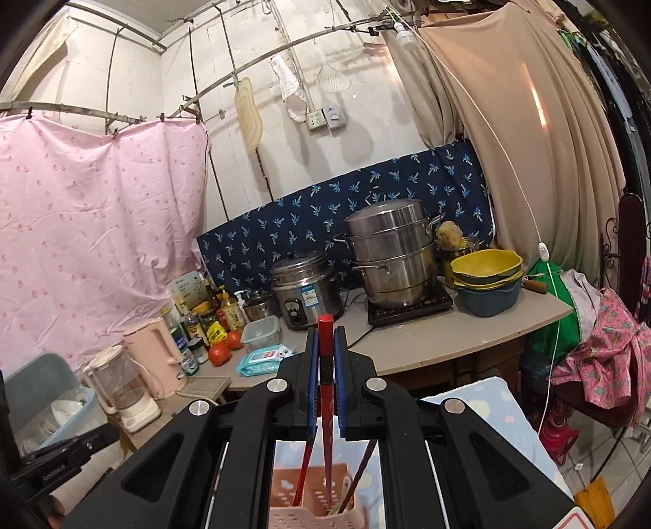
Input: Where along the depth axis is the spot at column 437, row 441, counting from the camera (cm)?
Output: Approximately 5.5cm
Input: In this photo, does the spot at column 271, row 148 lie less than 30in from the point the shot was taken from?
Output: Nope
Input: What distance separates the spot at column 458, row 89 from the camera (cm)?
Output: Approximately 72.4cm
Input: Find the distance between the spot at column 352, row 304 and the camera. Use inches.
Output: Approximately 42.2in
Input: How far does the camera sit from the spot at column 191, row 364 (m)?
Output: Approximately 0.808m
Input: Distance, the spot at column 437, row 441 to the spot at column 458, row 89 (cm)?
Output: Approximately 116.3cm
